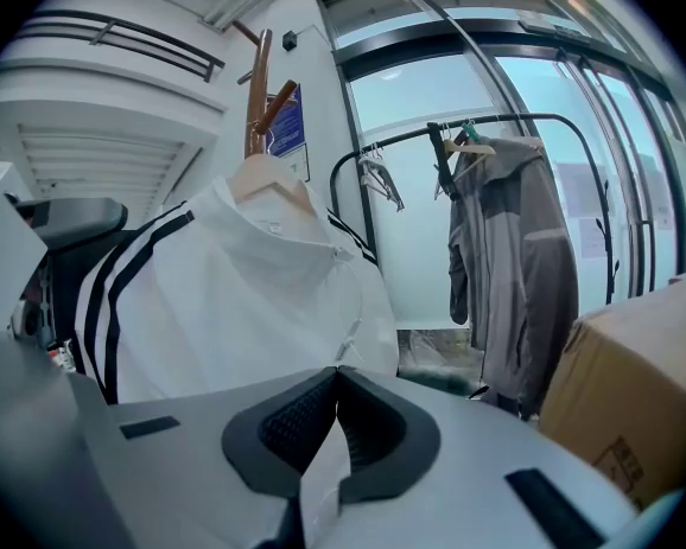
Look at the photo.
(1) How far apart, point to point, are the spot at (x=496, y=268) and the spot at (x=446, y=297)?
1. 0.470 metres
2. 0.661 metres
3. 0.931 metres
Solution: 1
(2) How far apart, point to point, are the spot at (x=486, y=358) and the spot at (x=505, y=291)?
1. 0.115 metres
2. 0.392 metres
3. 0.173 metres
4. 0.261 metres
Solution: 4
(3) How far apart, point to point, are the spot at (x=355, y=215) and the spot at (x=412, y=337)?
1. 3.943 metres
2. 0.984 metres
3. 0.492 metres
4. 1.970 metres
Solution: 2
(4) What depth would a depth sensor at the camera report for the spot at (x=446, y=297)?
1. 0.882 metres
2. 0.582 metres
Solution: 1
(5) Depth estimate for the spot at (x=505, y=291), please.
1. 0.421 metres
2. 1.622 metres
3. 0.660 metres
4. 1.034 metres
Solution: 1
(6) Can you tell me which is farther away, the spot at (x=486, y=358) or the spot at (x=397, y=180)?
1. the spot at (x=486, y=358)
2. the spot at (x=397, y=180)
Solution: 2
